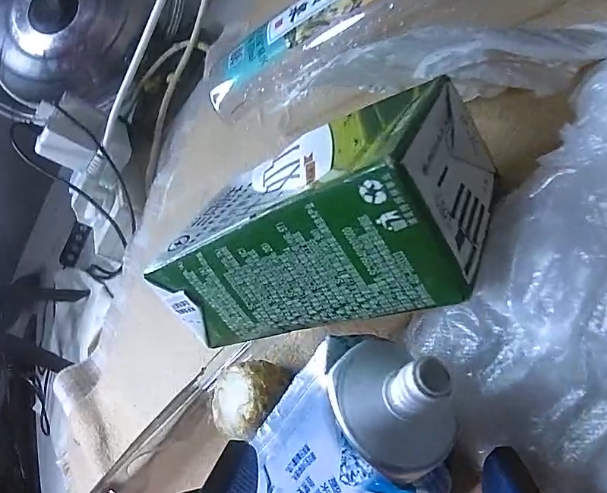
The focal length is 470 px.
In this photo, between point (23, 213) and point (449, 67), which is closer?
point (449, 67)

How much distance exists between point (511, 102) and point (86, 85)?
52.4 centimetres

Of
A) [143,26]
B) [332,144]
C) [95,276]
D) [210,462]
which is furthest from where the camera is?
[143,26]

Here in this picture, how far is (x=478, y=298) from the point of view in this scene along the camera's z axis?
0.11 m

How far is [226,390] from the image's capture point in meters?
0.18

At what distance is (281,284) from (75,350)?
1.228ft

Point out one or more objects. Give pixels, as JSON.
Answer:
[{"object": "toothpaste tube", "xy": [345, 483]}]

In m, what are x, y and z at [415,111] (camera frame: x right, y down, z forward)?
(0.027, -0.035, 0.114)

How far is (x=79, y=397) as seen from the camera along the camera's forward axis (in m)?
0.31

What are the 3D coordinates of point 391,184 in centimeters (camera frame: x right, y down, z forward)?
(1.8, -1.3, 9.6)

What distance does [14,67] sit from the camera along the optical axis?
1.531ft

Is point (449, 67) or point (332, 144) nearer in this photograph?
point (449, 67)

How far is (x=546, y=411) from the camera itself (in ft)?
0.30

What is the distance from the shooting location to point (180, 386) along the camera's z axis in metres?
0.24

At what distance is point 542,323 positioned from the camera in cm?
9.6

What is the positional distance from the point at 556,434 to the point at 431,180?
0.07m

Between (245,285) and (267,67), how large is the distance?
107 millimetres

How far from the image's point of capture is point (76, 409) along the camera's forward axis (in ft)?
0.97
